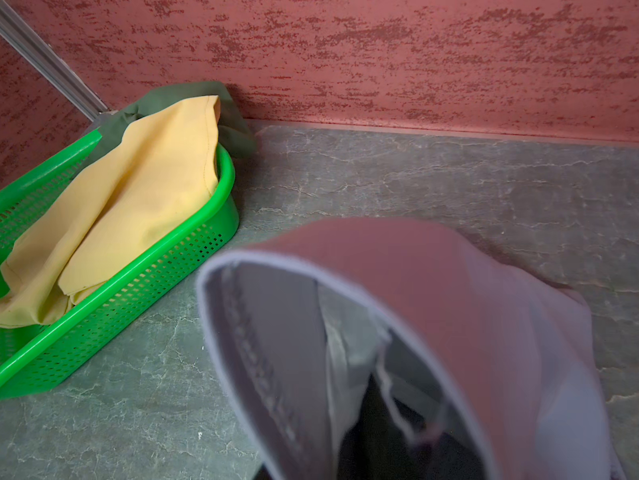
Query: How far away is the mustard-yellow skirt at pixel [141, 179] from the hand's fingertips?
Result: 382 mm
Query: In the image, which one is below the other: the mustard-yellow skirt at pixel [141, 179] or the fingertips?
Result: The fingertips
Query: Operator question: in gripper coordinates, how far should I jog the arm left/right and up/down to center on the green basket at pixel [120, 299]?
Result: Left 242 mm and down 108 mm
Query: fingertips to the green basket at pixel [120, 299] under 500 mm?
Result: Yes
